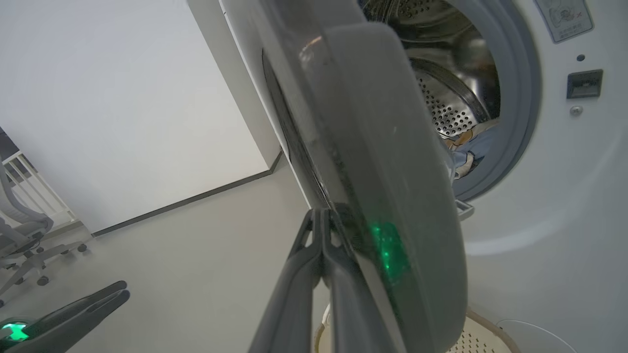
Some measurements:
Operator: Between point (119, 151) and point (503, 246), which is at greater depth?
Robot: Point (119, 151).
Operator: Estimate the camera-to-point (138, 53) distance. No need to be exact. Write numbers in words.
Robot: One hundred thirteen centimetres.
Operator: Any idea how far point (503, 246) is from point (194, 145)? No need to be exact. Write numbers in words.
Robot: One hundred forty-two centimetres.
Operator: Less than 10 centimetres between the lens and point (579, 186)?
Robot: No.
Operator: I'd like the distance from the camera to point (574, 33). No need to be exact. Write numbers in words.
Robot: Seventeen centimetres.
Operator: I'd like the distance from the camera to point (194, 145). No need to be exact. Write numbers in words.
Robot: One hundred thirty-six centimetres.
